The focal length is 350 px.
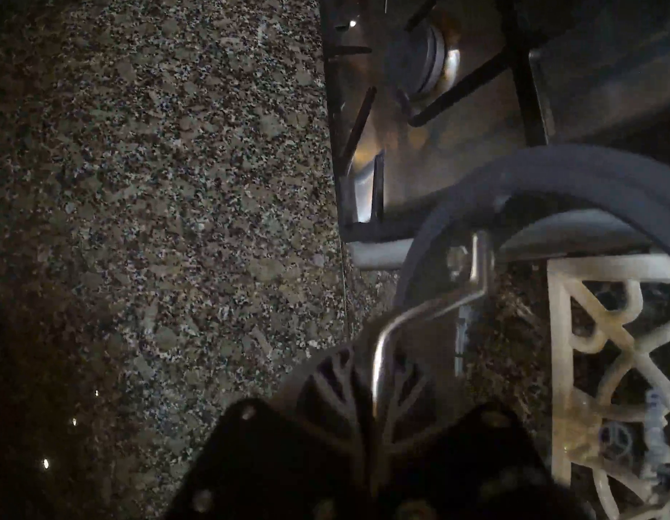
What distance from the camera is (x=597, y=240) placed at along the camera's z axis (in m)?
0.140

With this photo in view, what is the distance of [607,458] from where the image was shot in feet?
0.450

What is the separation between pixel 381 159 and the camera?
28.8 cm

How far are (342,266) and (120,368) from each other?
259 mm

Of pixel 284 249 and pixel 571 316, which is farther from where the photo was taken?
pixel 284 249

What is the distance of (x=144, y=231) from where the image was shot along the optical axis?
1.164ft

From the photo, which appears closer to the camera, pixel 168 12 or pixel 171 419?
pixel 171 419

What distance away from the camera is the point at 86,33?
1.113ft

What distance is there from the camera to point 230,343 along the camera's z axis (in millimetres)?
377

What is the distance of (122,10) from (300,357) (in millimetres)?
451

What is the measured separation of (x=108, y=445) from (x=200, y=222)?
0.239 metres

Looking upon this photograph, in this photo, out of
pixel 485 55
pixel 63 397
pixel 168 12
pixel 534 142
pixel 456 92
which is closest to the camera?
pixel 534 142

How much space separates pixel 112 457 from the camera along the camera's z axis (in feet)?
1.053

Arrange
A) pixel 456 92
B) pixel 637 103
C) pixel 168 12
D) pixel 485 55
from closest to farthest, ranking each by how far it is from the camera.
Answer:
pixel 637 103, pixel 485 55, pixel 456 92, pixel 168 12

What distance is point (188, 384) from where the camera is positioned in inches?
14.07

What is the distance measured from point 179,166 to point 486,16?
323 mm

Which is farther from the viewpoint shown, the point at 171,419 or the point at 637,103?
the point at 171,419

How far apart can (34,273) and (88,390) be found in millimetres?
122

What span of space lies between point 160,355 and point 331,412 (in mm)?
324

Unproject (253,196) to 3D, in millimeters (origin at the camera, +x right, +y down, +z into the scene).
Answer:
(-93, -71, 401)

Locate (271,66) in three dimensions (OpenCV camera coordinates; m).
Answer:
(-0.081, -0.241, 0.423)

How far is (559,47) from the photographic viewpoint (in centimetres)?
14.1

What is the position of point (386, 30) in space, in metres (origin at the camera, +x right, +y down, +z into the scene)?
(0.040, -0.188, 0.267)
